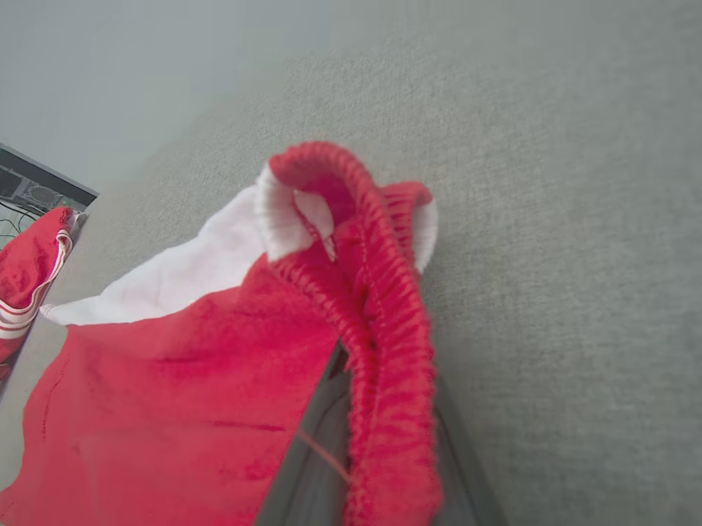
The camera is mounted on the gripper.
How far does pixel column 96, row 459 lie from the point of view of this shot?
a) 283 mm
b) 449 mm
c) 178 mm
c) 178 mm
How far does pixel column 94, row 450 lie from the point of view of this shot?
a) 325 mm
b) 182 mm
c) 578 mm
b) 182 mm
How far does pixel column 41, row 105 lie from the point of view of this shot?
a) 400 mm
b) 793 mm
b) 793 mm
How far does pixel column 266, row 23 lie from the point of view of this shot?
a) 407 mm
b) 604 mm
b) 604 mm
